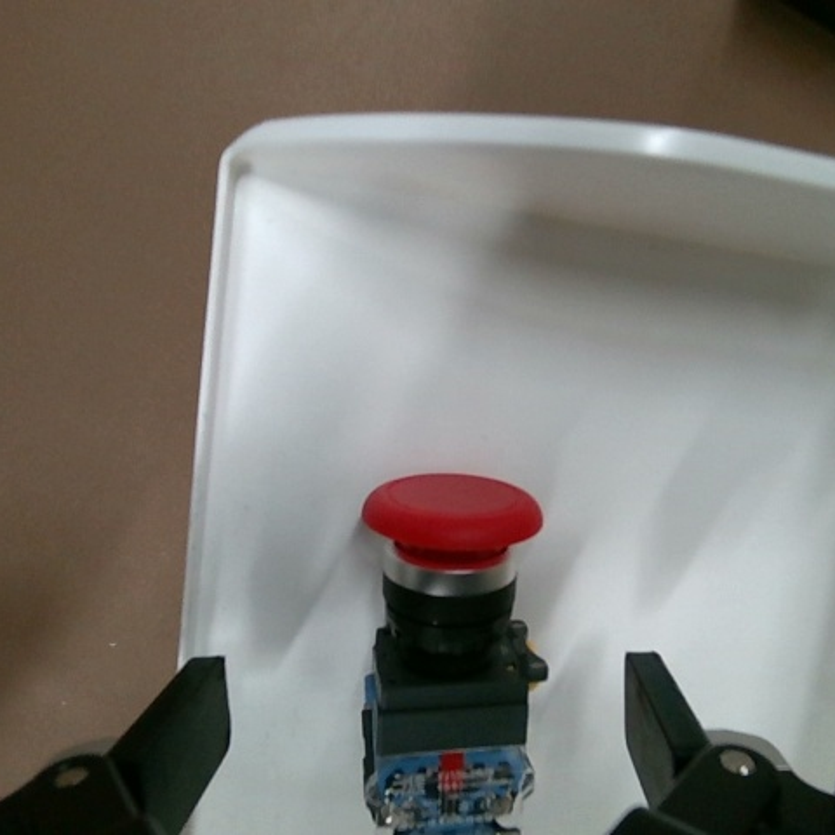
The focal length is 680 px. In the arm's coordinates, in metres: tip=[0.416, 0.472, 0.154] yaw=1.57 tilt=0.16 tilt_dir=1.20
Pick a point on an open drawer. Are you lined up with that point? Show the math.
Open drawer: at (258, 381)
Where the gripper would land: (425, 665)
Offset right in the picture ≈ -0.036 m
Offset up in the picture ≈ 0.070 m
Picture right, in the arm's axes = (cos(yaw), sin(yaw)) = (cos(1.57), sin(1.57)) = (0.001, 1.000)
Picture up, in the arm's axes = (-sin(yaw), cos(yaw)) = (-1.000, 0.001)
Move = offset right * picture right + offset up * picture up = -0.036 * (0.001, 1.000) + 0.070 * (-1.000, 0.001) = (-0.070, -0.036) m
Goal = tip + move = (0.416, 0.472) + (-0.070, -0.036) = (0.346, 0.436) m
Distance to move = sqrt((-0.070)^2 + (-0.036)^2) = 0.079 m
Lined up (within 0.02 m)? 0.079 >= 0.02, so no
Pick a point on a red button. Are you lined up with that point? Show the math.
Red button: at (451, 651)
Where the gripper would land: (425, 665)
Offset right in the picture ≈ 0.005 m
Offset up in the picture ≈ 0.010 m
Picture right, in the arm's axes = (cos(yaw), sin(yaw)) = (cos(1.57), sin(1.57)) = (0.001, 1.000)
Picture up, in the arm's axes = (-sin(yaw), cos(yaw)) = (-1.000, 0.001)
Move = offset right * picture right + offset up * picture up = 0.005 * (0.001, 1.000) + 0.010 * (-1.000, 0.001) = (-0.010, 0.005) m
Goal = tip + move = (0.416, 0.472) + (-0.010, 0.005) = (0.406, 0.477) m
Distance to move = sqrt((-0.010)^2 + 0.005^2) = 0.011 m
Lined up (within 0.02 m)? 0.011 < 0.02, so yes
